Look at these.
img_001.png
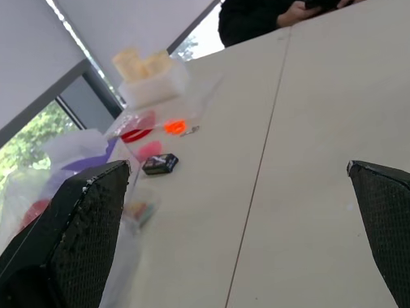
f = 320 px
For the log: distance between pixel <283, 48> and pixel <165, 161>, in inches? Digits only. 13.1
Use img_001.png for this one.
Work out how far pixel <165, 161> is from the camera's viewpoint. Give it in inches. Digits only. 16.9
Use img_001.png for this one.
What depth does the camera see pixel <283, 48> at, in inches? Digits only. 23.4
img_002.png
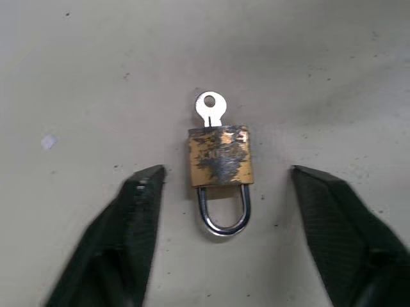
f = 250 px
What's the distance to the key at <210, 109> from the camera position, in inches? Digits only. 4.0
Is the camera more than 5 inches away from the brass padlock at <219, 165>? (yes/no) No.
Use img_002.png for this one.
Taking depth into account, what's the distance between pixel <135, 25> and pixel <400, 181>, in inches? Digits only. 5.0
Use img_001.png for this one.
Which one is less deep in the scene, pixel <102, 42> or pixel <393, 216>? pixel <393, 216>
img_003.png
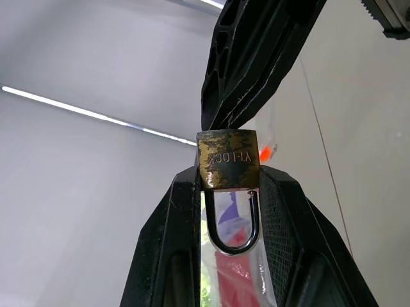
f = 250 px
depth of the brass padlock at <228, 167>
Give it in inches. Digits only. 3.8
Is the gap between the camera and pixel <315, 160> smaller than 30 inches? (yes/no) Yes.
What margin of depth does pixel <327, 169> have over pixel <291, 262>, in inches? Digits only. 9.7
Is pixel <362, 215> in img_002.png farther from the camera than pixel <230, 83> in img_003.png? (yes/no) No.
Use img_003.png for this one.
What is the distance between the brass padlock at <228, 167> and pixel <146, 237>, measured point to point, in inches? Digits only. 1.7
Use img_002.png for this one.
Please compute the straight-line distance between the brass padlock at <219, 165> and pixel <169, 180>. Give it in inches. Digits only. 0.9
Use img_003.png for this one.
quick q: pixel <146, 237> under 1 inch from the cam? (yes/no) No.
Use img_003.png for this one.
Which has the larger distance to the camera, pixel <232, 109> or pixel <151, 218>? pixel <232, 109>
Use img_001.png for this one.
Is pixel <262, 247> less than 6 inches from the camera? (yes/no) No.
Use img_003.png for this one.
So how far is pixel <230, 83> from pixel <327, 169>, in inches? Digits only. 10.3
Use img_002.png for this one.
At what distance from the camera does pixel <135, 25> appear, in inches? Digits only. 4.3
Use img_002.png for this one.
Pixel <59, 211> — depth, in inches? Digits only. 3.9
